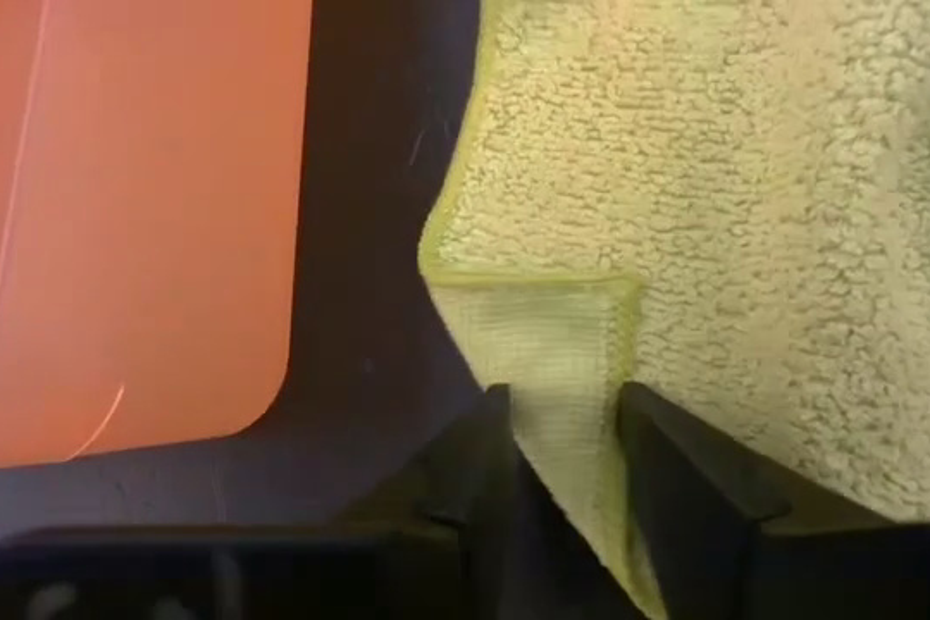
Say how far the tool tip is from the towel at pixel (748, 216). No need to be exact. -> I'd put it at 49 mm.
